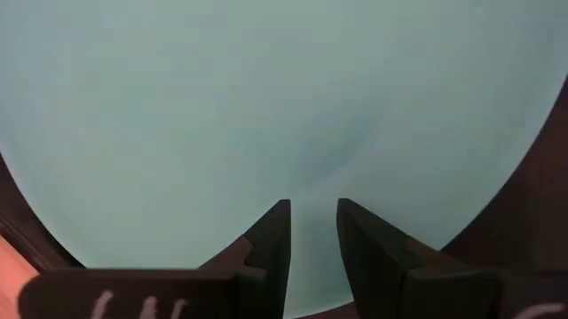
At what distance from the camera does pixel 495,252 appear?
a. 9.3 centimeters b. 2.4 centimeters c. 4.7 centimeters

a.

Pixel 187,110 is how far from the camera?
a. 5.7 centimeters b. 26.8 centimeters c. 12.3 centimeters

c.

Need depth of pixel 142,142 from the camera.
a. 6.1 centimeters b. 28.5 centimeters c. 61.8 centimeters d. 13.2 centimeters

d.

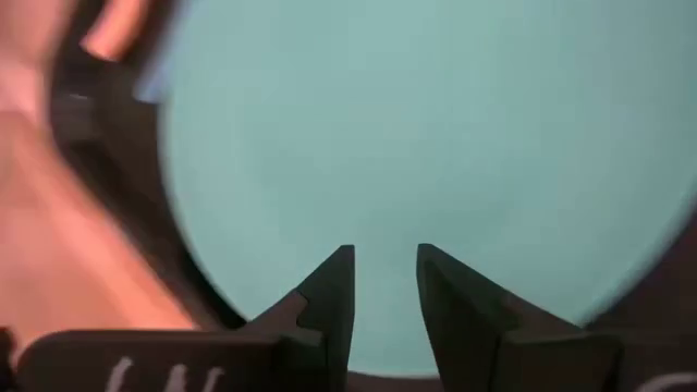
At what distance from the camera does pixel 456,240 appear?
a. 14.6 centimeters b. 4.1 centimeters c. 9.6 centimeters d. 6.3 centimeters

a.

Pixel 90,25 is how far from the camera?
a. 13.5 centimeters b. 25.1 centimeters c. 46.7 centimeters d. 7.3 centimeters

b.

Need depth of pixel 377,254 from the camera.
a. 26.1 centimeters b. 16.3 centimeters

b.

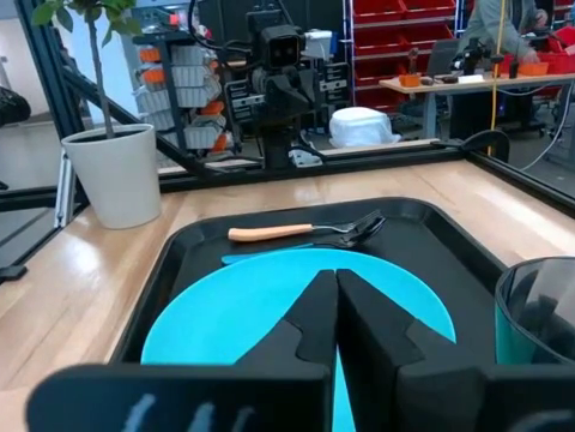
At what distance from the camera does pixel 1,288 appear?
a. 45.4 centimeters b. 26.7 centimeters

a.

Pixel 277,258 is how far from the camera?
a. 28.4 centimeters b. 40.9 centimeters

b.

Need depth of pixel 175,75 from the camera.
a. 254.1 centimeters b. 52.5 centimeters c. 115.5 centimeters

a.

